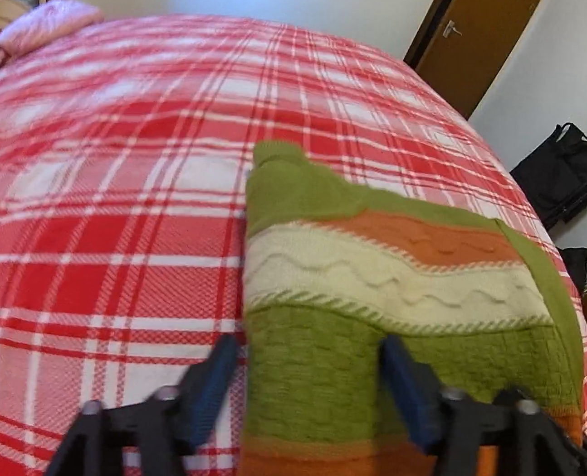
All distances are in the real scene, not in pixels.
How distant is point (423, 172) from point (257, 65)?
0.312 meters

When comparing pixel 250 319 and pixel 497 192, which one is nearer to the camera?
pixel 250 319

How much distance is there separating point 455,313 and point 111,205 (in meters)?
0.230

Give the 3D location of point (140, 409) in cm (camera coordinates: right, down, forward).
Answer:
(-4.7, 4.9, 6.1)

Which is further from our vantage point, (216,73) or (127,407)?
(216,73)

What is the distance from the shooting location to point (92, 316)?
0.118 m

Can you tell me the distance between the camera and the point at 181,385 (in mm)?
76

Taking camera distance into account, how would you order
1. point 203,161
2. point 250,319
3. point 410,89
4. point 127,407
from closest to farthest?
point 127,407
point 250,319
point 203,161
point 410,89

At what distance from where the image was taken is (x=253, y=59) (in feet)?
1.370

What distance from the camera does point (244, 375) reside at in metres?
0.125

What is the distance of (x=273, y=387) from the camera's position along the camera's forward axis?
9.4 centimetres

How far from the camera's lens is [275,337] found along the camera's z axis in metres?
0.106

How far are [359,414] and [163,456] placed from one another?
0.076 m

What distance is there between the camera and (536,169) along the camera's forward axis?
1.300 meters

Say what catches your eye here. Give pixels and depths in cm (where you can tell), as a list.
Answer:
- brown door (475,31)
- pink pillow (48,22)
- small knitted sweater (361,276): 12.6 cm
- black bag (561,171)

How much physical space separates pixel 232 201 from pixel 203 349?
0.350ft

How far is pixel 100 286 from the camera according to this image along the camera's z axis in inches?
5.12

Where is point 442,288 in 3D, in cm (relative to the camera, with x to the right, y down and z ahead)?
(8.2, 2.7, 13.6)
